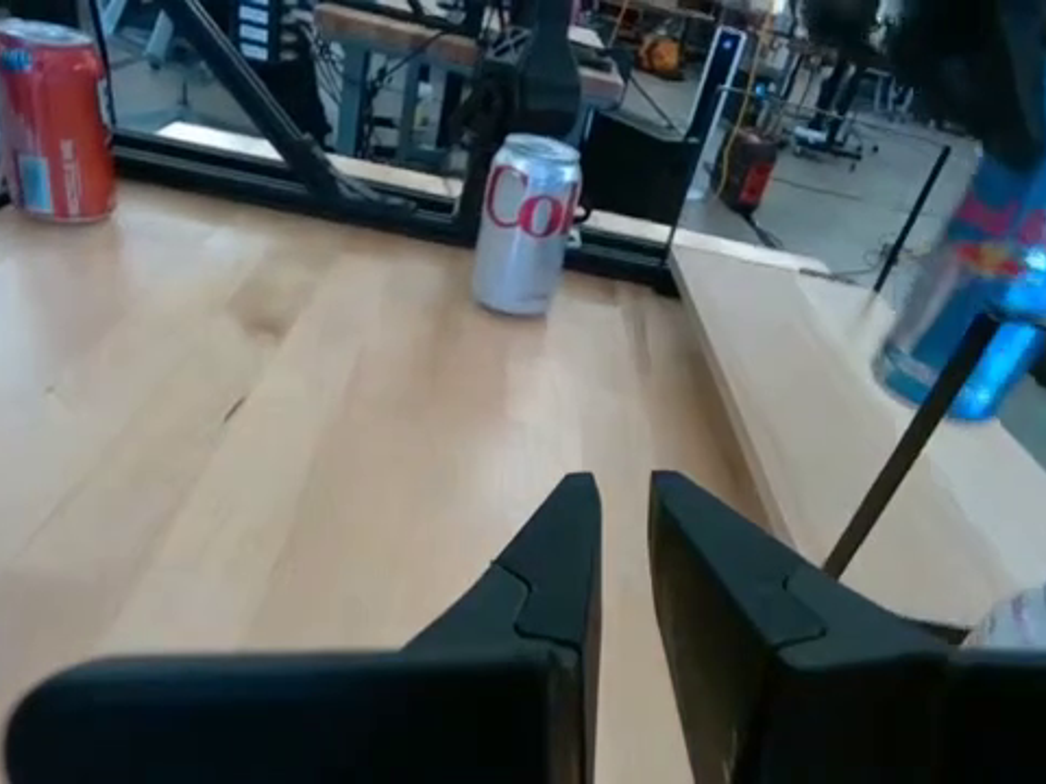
1. Toward the red can @ [46, 66] in the image: is the silver can @ [530, 218] moved up or down?
A: down
B: up
B
2. To put the red can @ [46, 66] where the silver can @ [530, 218] is, should it go right or left in the photo?
A: left
B: right
B
3. Can you tell me if the silver can @ [530, 218] is too wide for a gripper that opens to 3 cm?
A: No
B: Yes
B
